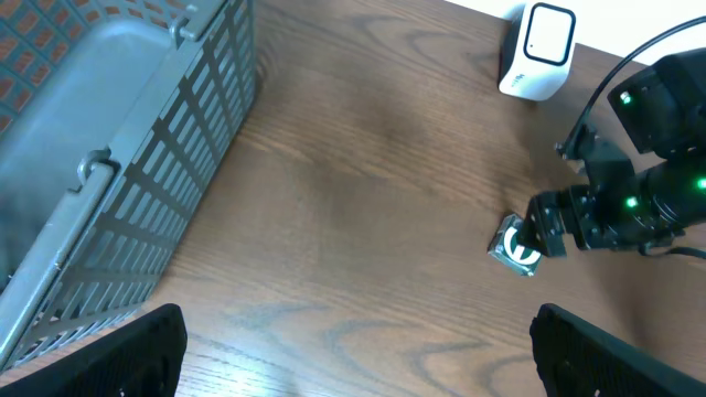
From the lens, the point at x=605, y=105 is about 606 millimetres away.
In this photo, of the point at x=203, y=313 and the point at x=91, y=368, the one closer to the camera is the point at x=91, y=368.
The point at x=215, y=110 is at a depth of 360 millimetres.
The distance separating the point at x=418, y=240 and the point at x=605, y=105 is roughly 416 millimetres.
The actual distance between the point at x=648, y=222 and the point at x=215, y=110 is close to 416 millimetres.
Comparing the point at x=648, y=222 with the point at x=525, y=244, the object at greater depth is the point at x=525, y=244.
